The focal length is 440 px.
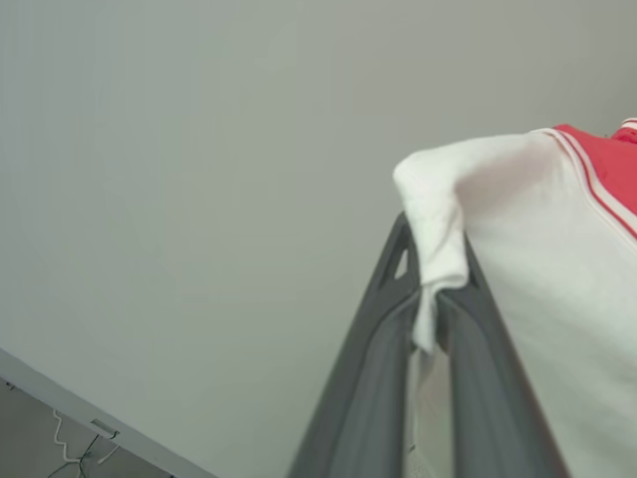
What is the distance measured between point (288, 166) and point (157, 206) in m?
0.13

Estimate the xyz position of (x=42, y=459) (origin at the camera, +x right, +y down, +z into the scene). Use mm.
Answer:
(-883, 712, 1642)

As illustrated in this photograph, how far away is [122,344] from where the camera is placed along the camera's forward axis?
51.1cm

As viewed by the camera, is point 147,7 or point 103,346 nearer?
point 147,7

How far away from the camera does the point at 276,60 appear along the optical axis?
403 mm

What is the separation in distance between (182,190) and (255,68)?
0.14m

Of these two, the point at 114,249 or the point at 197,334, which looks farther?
the point at 197,334

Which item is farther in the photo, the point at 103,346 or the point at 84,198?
the point at 103,346

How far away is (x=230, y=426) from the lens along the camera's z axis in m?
0.60

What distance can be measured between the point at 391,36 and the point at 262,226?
0.777 ft

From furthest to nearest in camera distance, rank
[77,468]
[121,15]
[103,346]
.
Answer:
[77,468] > [103,346] > [121,15]

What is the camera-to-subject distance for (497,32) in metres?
0.42

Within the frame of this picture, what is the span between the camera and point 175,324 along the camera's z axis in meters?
0.51

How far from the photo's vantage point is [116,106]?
15.76 inches

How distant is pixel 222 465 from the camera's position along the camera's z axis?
62.3 centimetres

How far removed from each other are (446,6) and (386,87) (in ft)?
0.34

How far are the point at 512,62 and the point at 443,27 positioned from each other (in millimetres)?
96

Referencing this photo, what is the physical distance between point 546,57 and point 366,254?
0.32 meters

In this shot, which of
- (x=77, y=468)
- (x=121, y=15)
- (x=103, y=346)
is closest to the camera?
(x=121, y=15)

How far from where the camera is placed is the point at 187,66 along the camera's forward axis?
39.4cm

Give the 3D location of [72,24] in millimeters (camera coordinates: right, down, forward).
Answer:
(-194, -171, 365)

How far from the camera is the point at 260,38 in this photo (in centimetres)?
39.2

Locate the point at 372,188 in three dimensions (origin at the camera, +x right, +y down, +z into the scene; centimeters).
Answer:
(5.9, -5.7, 48.1)
